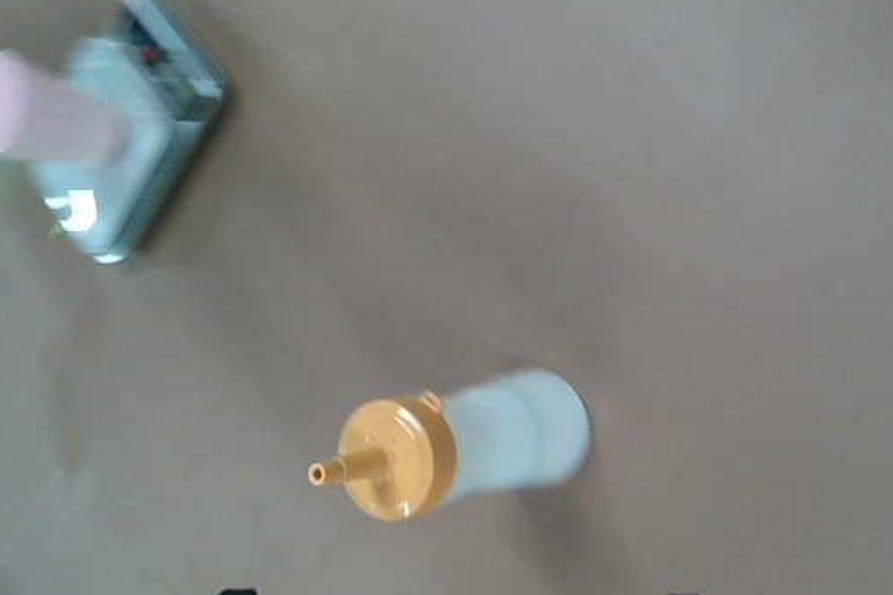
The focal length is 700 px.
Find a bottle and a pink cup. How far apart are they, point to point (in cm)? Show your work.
Bottle: pixel (511, 432), depth ≈ 35.0 cm
Pink cup: pixel (17, 112), depth ≈ 51.1 cm
Difference in the image plane ≈ 43.0 cm
Depth difference = 51.1 − 35.0 = 16.1 cm
Distance = √(difference in the image plane² + depth difference²) = √(43.0² + 16.1²) = 45.9 cm
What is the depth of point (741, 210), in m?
0.38
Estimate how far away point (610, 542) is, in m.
0.42
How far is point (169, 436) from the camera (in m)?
0.61
